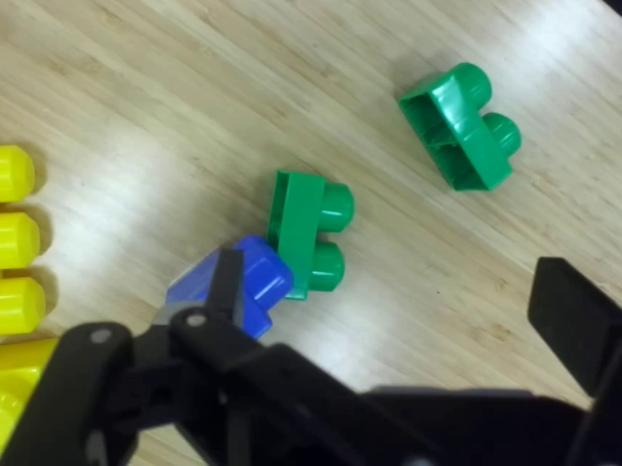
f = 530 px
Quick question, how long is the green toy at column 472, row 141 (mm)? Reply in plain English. 64 mm end to end.
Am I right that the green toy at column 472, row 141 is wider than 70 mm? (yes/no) No
